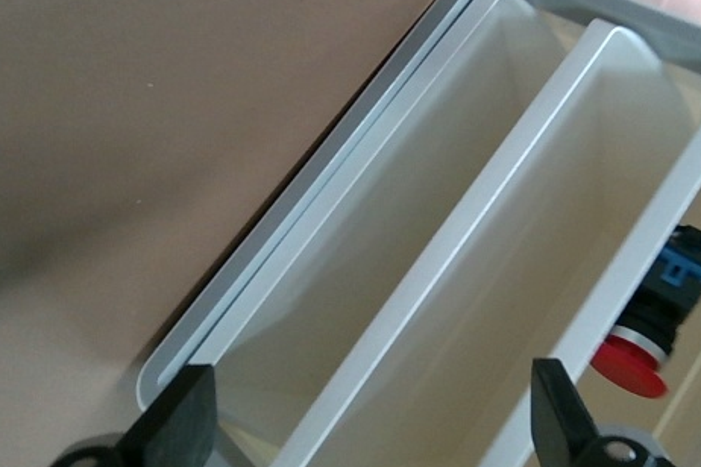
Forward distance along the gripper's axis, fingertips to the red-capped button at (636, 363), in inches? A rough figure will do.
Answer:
Looks like 3 inches.
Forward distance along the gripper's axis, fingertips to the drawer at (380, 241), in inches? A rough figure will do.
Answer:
Looks like 5 inches.
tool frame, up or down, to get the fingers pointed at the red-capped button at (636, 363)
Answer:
Move down.
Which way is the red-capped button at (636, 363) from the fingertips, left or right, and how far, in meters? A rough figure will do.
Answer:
Maybe 0.10 meters to the right.
